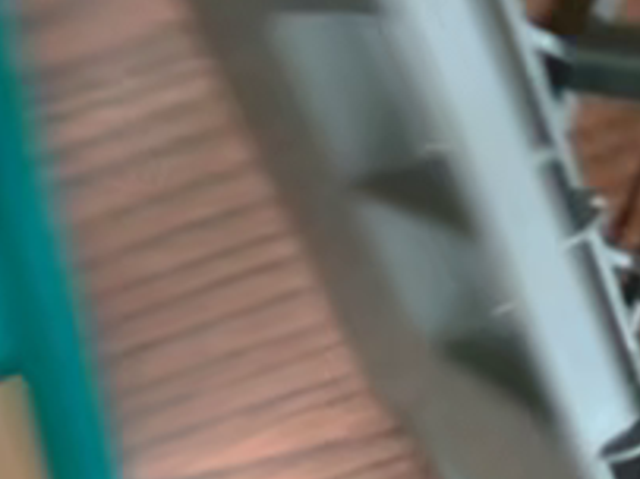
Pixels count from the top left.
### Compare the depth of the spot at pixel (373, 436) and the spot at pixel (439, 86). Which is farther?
spot at pixel (373, 436)

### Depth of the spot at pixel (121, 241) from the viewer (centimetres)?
21.7

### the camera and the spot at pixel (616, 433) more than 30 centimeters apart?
no

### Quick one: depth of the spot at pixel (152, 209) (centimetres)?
21.8

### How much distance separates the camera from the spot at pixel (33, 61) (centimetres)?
20.5

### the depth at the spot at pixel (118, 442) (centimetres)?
22.6

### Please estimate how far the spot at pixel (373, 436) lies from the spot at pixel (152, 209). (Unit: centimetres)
7.7

